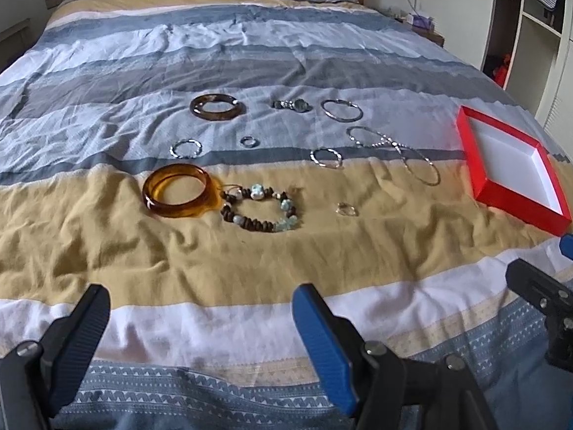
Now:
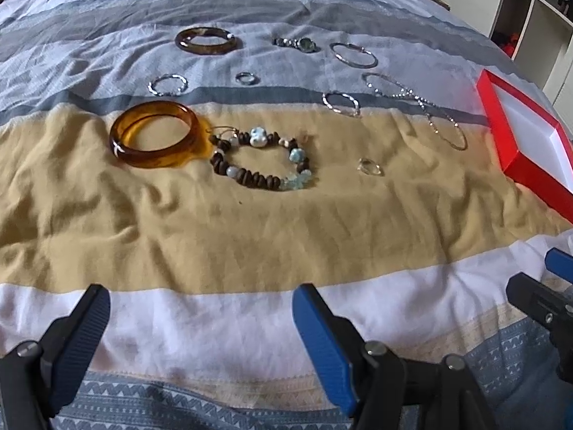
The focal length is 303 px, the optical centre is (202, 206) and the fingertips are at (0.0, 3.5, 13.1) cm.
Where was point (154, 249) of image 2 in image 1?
[181, 276]
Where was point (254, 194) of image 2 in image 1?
[253, 235]
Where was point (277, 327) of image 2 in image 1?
[270, 327]
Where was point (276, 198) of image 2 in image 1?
[269, 238]
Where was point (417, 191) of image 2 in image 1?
[384, 225]
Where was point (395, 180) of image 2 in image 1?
[366, 218]
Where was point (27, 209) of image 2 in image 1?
[78, 247]
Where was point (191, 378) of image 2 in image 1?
[208, 365]
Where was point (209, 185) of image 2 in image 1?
[220, 230]
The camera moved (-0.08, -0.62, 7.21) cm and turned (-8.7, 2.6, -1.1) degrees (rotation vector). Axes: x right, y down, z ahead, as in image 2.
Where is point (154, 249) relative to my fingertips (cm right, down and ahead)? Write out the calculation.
In image 1: (181, 276)
Lens distortion: too large to triangulate
Depth ≈ 18.1 cm
Right of the camera = (x - centre x) · depth / focal length = (154 - 202) · 18.1 / 303 = -2.9 cm
Down from the camera = (y - centre y) · depth / focal length = (249 - 206) · 18.1 / 303 = 2.6 cm
From the fingertips = (right, down, depth) - fingertips = (-2.9, 2.6, 18.1) - (0.0, 3.5, 13.1) = (-2.9, -0.9, 5.0) cm
If I closed now, would that point be between the fingertips? no
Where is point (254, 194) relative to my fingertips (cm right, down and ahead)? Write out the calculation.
In image 1: (253, 235)
Lens distortion: small
Corrected for the turn = (253, 235) rotated by (8.7, -2.6, 1.1) degrees = (239, 190)
Shift in x = 239 - 254 = -15 px
Pixels from centre = 239 - 202 = 37 px
Depth = (focal length · move right - pixels from centre · move ahead) / shift = (303 · (-0.08) - 37 · 7.21) / (-15) = (-24.24 - 266.77) / (-15) = -291.01 / (-15) = 19.4 cm
Right of the camera = (x - centre x) · depth / focal length = (254 - 202) · 19.4 / 303 = 3.3 cm
Down from the camera = (y - centre y) · depth / focal length = (194 - 206) · 19.4 / 303 = -0.8 cm
From the fingertips = (right, down, depth) - fingertips = (3.3, -0.8, 19.4) - (0.0, 3.5, 13.1) = (3.3, -4.3, 6.3) cm
If I closed now, would that point be between the fingertips? no
